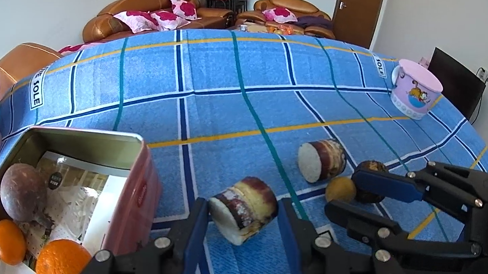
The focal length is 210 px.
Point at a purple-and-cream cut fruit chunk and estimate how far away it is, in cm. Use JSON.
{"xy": [245, 207], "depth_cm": 10.6}
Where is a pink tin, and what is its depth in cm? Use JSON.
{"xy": [411, 78], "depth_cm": 24.9}
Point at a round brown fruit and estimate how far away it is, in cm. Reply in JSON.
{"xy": [340, 189], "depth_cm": 14.3}
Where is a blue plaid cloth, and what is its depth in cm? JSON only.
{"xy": [224, 107], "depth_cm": 23.2}
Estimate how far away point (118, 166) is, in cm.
15.0
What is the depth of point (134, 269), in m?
0.063
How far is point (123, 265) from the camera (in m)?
0.064
